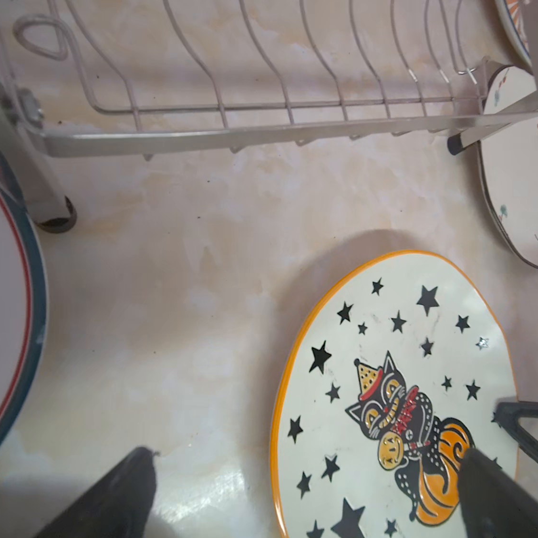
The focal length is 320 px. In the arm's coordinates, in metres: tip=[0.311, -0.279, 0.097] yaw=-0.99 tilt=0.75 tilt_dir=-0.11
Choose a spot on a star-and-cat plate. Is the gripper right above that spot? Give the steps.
Star-and-cat plate: pixel (398, 378)
Going straight down, the gripper lands at: (211, 398)
Error right in the image: about 0.132 m
Error up in the image: about -0.001 m
Image right, in the arm's axes = (cos(yaw), sin(yaw)) = (cos(-0.99), sin(-0.99)) = (0.549, -0.836)
Image up, in the arm's axes = (-sin(yaw), cos(yaw)) = (0.836, 0.549)
Move = error right * image right + error up * image up = 0.132 * (0.549, -0.836) + (-0.001) * (0.836, 0.549) = (0.072, -0.111) m
Target = tip + move = (0.311, -0.279) + (0.072, -0.111) = (0.383, -0.390) m
Distance to move = sqrt(0.072^2 + (-0.111)^2) = 0.132 m
Lined up (within 0.02 m)? 0.132 >= 0.02, so no
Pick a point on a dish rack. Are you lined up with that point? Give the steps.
Dish rack: pixel (424, 92)
Going straight down, the gripper lands at: (211, 398)
Error right in the image: about 0.180 m
Error up in the image: about 0.225 m
Image right, in the arm's axes = (cos(yaw), sin(yaw)) = (cos(-0.99), sin(-0.99)) = (0.549, -0.836)
Image up, in the arm's axes = (-sin(yaw), cos(yaw)) = (0.836, 0.549)
Move = error right * image right + error up * image up = 0.180 * (0.549, -0.836) + 0.225 * (0.836, 0.549) = (0.287, -0.027) m
Target = tip + move = (0.311, -0.279) + (0.287, -0.027) = (0.598, -0.306) m
Distance to move = sqrt(0.287^2 + (-0.027)^2) = 0.288 m
Lined up (within 0.02 m)? 0.288 >= 0.02, so no
